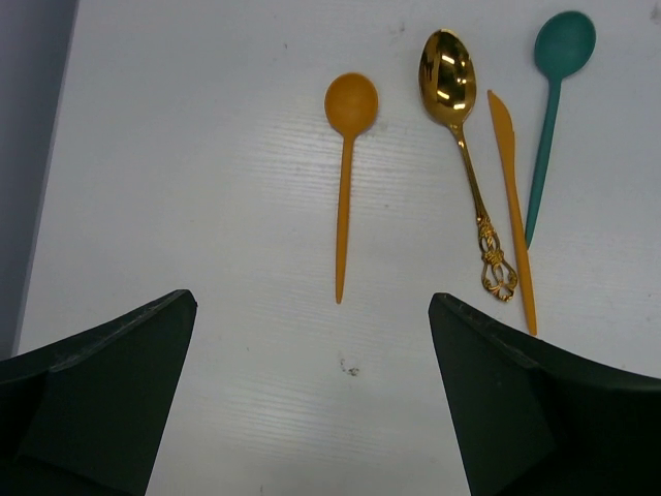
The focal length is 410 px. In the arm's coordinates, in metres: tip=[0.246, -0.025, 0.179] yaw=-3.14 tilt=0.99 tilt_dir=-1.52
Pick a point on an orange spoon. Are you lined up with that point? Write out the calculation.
Orange spoon: at (344, 176)
Where the gripper would land, going straight down: (336, 299)
Error right in the image ≈ 0.006 m
Error up in the image ≈ 0.095 m
Image right, in the arm's axes = (cos(yaw), sin(yaw)) = (cos(-3.14), sin(-3.14)) = (-1.000, -0.002)
Image up, in the arm's axes = (-sin(yaw), cos(yaw)) = (0.002, -1.000)
Move = error right × image right + error up × image up = 0.006 × (-1.000, -0.002) + 0.095 × (0.002, -1.000) = (-0.006, -0.095) m
New position = tip + move = (0.246, -0.025) + (-0.006, -0.095) = (0.240, -0.120) m
Distance to move = √((-0.006)² + (-0.095)²) = 0.095 m
Lined up (within 0.02 m)? 0.095 ≥ 0.02, so no
